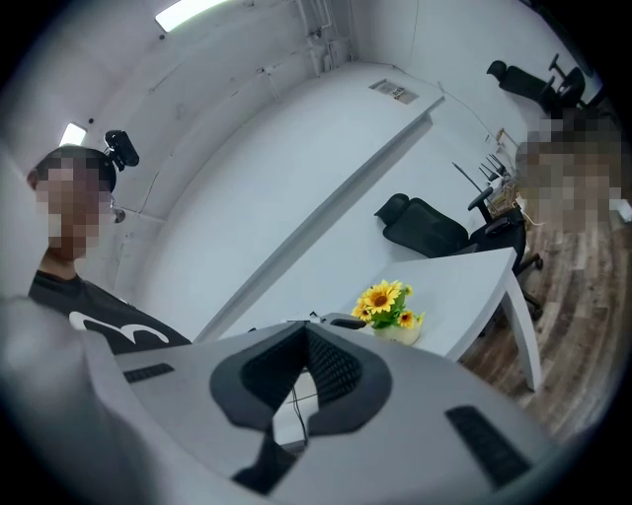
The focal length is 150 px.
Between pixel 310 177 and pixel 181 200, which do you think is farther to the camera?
pixel 181 200

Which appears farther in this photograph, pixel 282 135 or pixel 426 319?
pixel 282 135

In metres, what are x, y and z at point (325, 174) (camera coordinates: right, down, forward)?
(0.113, -0.640, 1.147)

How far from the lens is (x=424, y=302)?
15.11 inches

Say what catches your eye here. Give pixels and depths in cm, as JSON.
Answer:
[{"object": "flowers", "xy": [387, 298], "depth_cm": 31.8}]

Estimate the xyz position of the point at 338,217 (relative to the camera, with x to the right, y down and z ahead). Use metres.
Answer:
(0.221, -0.287, 1.221)

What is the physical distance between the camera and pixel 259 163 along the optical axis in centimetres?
128.9

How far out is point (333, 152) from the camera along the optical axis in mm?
1156

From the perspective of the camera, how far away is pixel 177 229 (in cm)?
143.6

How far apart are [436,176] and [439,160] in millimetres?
219

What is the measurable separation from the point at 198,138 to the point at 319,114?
132.7 cm

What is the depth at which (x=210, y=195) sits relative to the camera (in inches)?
53.82

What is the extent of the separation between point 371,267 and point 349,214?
0.47 m

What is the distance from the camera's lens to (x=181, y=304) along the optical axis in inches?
51.98

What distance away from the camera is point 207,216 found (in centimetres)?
134.6

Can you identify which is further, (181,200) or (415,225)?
(181,200)

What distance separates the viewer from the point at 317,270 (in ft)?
3.98

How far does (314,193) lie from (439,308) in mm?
1084
